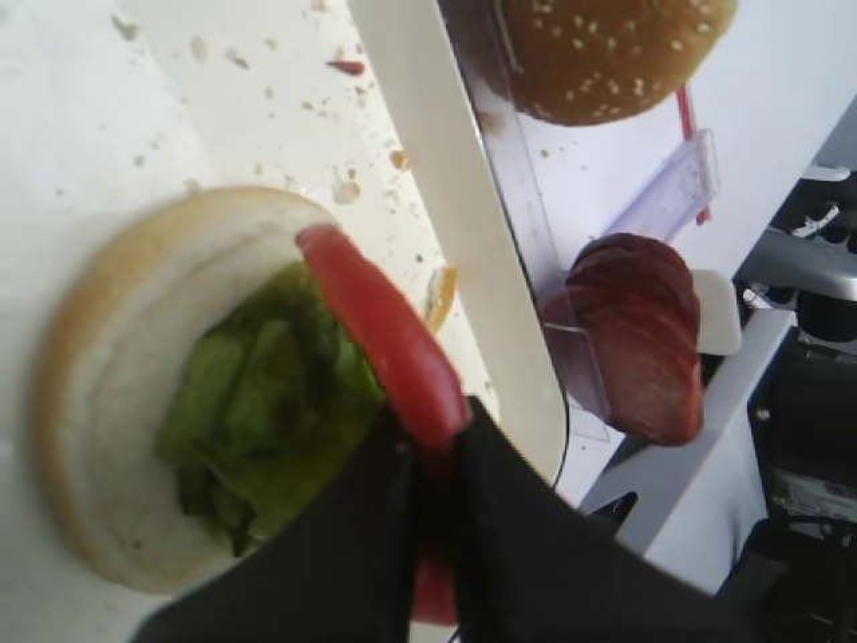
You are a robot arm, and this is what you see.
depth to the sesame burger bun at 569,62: 174 millimetres.
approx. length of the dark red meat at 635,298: 75 millimetres.
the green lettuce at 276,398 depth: 134 millimetres.
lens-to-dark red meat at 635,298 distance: 220 millimetres.
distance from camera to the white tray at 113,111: 138 millimetres.
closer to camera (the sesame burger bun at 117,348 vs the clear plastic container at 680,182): The sesame burger bun.
